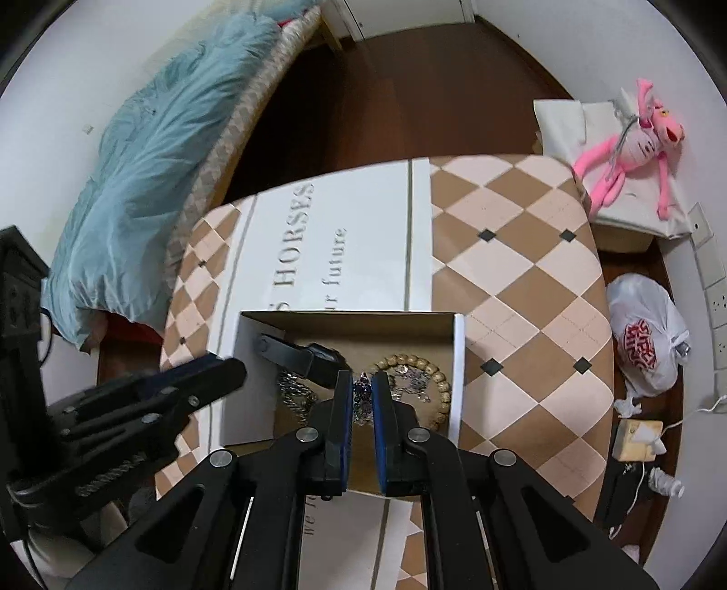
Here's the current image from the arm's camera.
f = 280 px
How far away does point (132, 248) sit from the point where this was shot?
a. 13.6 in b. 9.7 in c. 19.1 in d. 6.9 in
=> a. 13.6 in
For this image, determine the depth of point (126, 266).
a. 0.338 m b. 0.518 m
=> a. 0.338 m
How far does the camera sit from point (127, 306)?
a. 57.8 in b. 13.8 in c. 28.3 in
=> b. 13.8 in
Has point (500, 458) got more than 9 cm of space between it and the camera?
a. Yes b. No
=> b. No
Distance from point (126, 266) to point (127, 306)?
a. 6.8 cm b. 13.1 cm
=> a. 6.8 cm
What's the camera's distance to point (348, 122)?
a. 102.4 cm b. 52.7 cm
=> a. 102.4 cm
